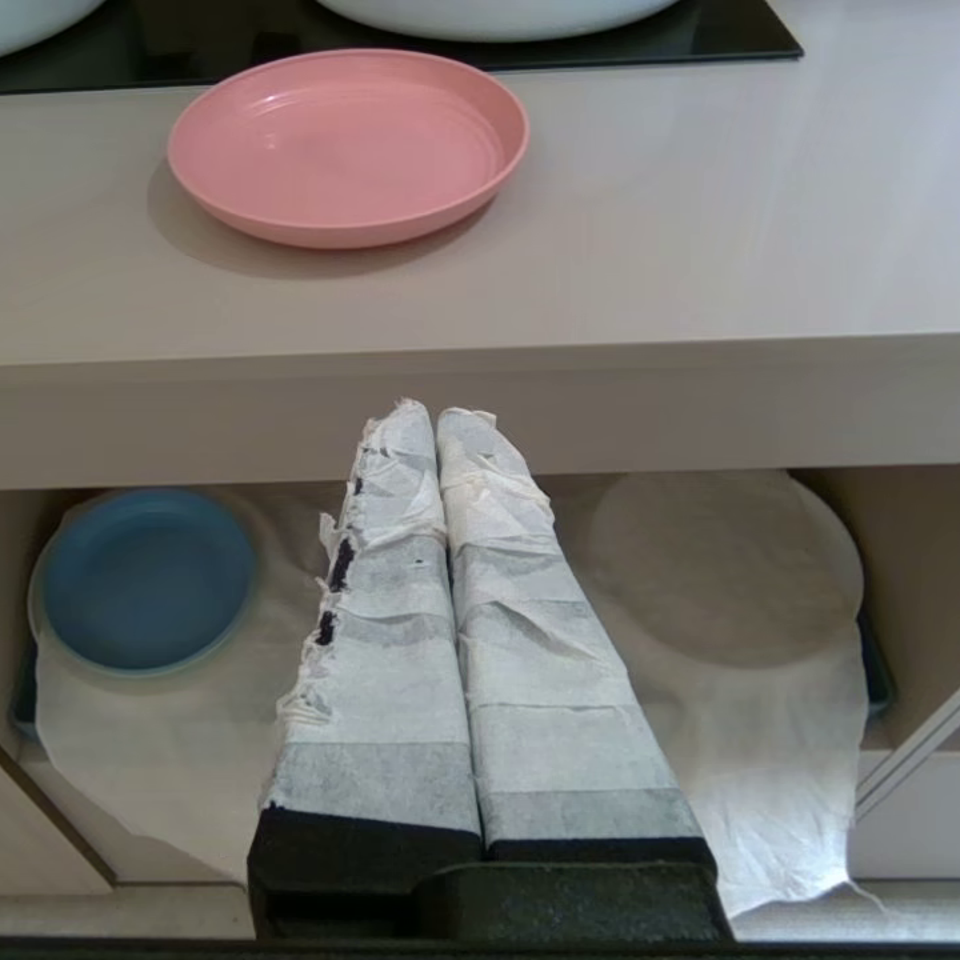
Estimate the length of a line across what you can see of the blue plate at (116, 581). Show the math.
Real size ≈ 21.1 cm
Opposite edges: (31, 581), (255, 581)
Apparent size = 255 − 31 = 224 px
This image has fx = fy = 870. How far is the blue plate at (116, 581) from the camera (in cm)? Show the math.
Depth = focal length × real size ÷ apparent size = 870 × 21.1 ÷ 224 = 82.0 cm
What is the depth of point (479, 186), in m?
0.475
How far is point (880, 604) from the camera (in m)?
0.784
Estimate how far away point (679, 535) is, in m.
0.832
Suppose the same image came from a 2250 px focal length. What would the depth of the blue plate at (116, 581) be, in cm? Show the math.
Depth = focal length × real size ÷ apparent size = 2250 × 21.1 ÷ 224 = 211.9 cm
